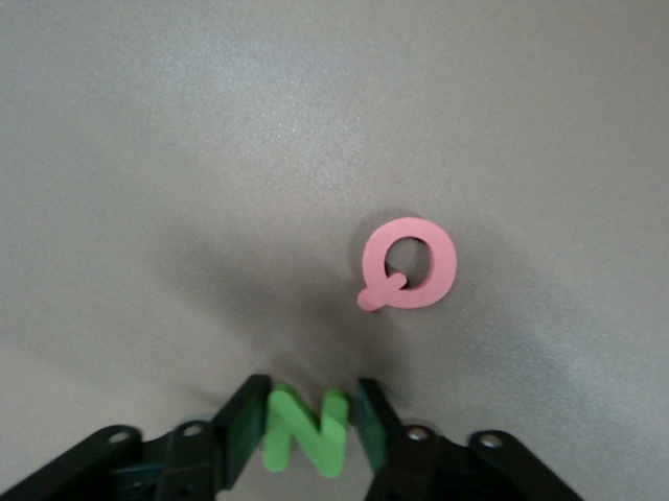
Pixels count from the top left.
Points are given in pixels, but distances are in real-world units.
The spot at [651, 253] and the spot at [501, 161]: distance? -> about 64 millimetres
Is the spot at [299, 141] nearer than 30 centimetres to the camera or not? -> yes
